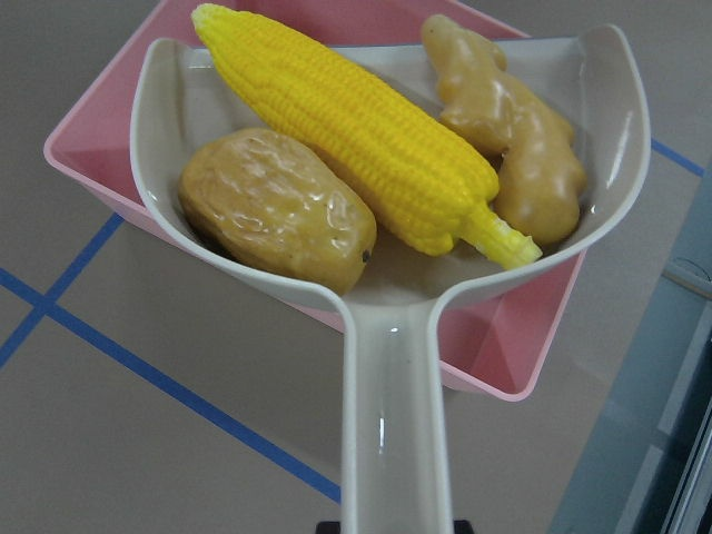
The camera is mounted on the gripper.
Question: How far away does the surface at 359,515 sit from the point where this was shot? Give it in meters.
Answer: 0.137 meters

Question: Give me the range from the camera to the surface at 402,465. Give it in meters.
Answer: 0.142 meters

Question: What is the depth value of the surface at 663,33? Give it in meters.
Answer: 0.511 meters

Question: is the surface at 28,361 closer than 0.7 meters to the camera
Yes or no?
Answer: yes

